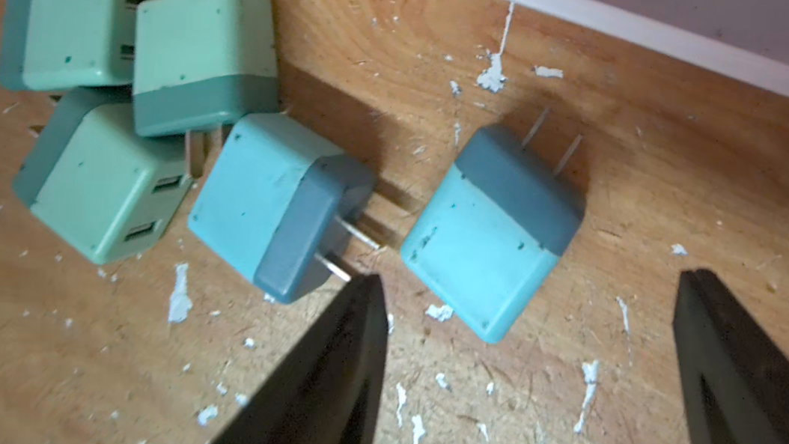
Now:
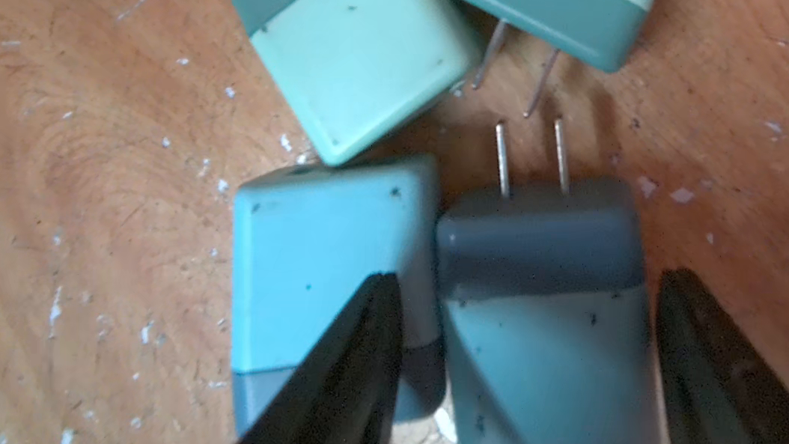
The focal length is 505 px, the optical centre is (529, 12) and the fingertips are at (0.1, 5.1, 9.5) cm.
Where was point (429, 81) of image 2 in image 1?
[137, 183]
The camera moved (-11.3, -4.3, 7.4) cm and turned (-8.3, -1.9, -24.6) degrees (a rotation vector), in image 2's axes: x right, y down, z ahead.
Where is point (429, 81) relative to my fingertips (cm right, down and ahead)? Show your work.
Match in image 1: (137, 183)
Lens distortion: small
Corrected for the turn = (137, 183) rotated by (8.3, 1.9, 24.6) degrees = (149, -62)
Disparity in x = 149 - 429 = -280 px
Pixels from centre = 149 - 529 = -380 px
Depth = (focal length * move right - pixels from centre * move ahead) / disparity = (505 * (-11.3) - (-380) * 7.4) / (-280) = (-5706.5 - (-2812)) / (-280) = -2894.5 / (-280) = 10.3 cm
Right of the camera = (x - centre x) * depth / focal length = (429 - 529) * 10.3 / 505 = -2.0 cm
Down from the camera = (y - centre y) * depth / focal length = (81 - 12) * 10.3 / 505 = 1.4 cm
From the fingertips = (right, down, depth) - fingertips = (-2.0, 1.4, 10.3) - (0.1, 5.1, 9.5) = (-2.1, -3.7, 0.8) cm
If I closed now, would that point be between the fingertips? no
